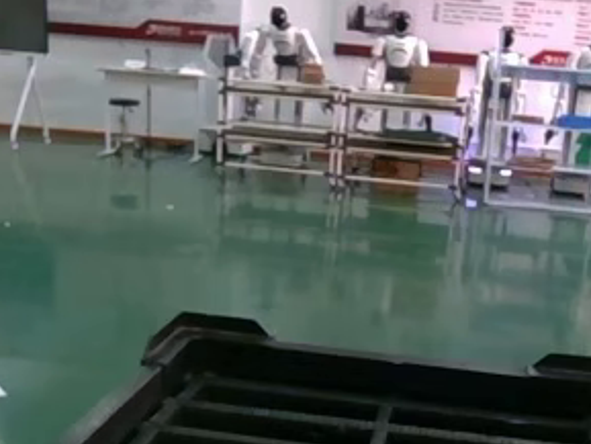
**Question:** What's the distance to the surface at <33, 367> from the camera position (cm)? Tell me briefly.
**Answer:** From the lens, the surface at <33, 367> is about 270.1 cm away.

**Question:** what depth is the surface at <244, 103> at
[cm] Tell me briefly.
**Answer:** From the lens, the surface at <244, 103> is about 653.7 cm away.

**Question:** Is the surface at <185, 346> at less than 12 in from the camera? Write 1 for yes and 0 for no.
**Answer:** 0

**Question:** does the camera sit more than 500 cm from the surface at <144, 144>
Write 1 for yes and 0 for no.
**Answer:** 1

